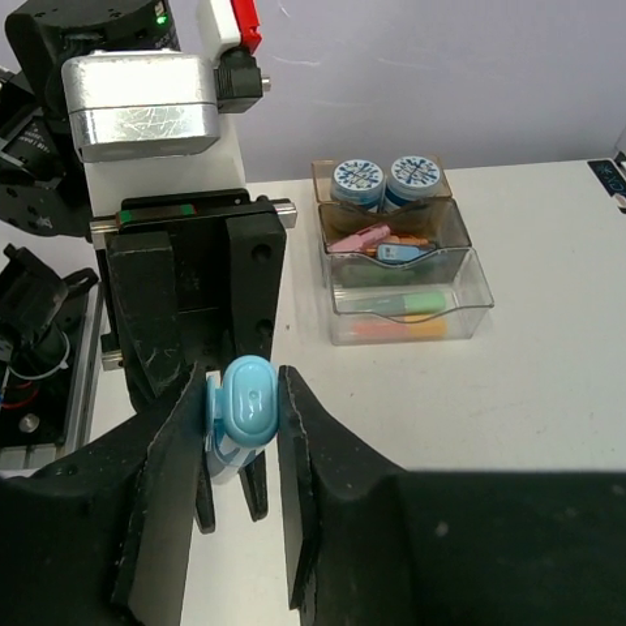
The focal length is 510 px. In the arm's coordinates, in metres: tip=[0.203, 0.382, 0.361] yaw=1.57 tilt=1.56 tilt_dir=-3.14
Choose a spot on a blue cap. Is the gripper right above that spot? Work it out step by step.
Blue cap: pixel (243, 403)
Spot straight below the gripper: (253, 477)
Offset right in the picture ≈ 0.002 m
Offset up in the picture ≈ -0.018 m, ignoring height (the point only appears above the landing spot because of the viewpoint)
Picture right, in the arm's axes = (cos(yaw), sin(yaw)) = (cos(1.57), sin(1.57)) = (0.001, 1.000)
Picture up, in the arm's axes = (-sin(yaw), cos(yaw)) = (-1.000, 0.001)
Move = offset right · picture right + offset up · picture up = 0.002 · (0.001, 1.000) + (-0.018) · (-1.000, 0.001) = (0.018, 0.002) m
Goal = tip + move = (0.203, 0.382) + (0.018, 0.002) = (0.221, 0.384) m
Distance to move = √(0.018² + 0.002²) = 0.018 m
Lined up (within 0.02 m)? 0.018 < 0.02, so yes
